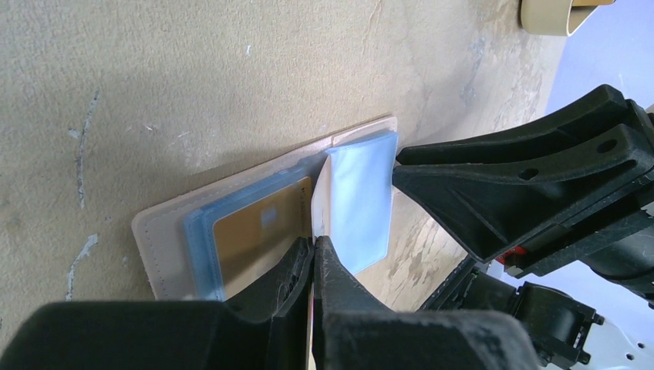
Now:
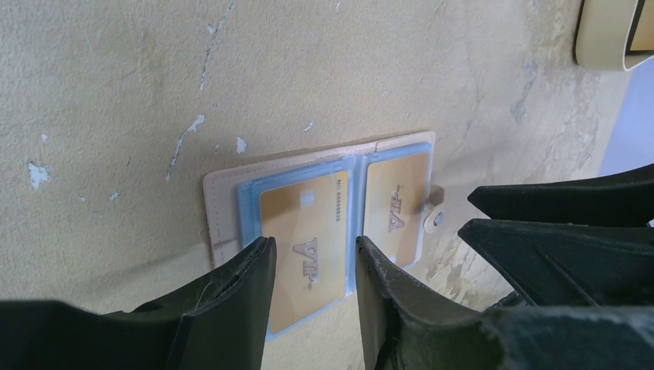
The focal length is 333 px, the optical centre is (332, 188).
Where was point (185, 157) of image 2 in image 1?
[85, 286]
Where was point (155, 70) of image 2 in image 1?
[4, 209]
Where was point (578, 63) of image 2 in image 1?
[523, 28]
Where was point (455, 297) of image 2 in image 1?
[417, 281]
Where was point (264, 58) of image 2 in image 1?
[163, 142]
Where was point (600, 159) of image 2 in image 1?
[543, 110]
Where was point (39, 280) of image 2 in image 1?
out of view
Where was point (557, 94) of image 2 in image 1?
[504, 64]
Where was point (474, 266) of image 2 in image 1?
[433, 248]
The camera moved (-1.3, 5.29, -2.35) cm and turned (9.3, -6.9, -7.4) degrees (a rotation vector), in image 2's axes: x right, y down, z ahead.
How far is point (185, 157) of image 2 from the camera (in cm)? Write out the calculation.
Same point in image 1: (85, 286)
Lens distortion: small
Without the rotation = (85, 286) rotated by (-9.3, 6.9, 7.4) degrees = (118, 307)
Parallax in y = 307 - 157 = 150 px
Pixels from centre = 307 - 188 = 119 px
Depth = (focal length * move down - pixels from centre * move ahead) / parallax = (333 * 5.29 - 119 * (-2.35)) / 150 = (1761.57 - (-279.65)) / 150 = 2041.22 / 150 = 13.6 cm
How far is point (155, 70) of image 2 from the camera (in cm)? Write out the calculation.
Same point in image 1: (4, 209)
Lens distortion: small
Without the rotation = (4, 209) rotated by (-9.3, 6.9, 7.4) degrees = (68, 223)
Parallax in y = 223 - 70 = 153 px
Pixels from centre = 223 - 188 = 35 px
Depth = (focal length * move down - pixels from centre * move ahead) / parallax = (333 * 5.29 - 35 * (-2.35)) / 153 = (1761.57 - (-82.25)) / 153 = 1843.82 / 153 = 12.1 cm
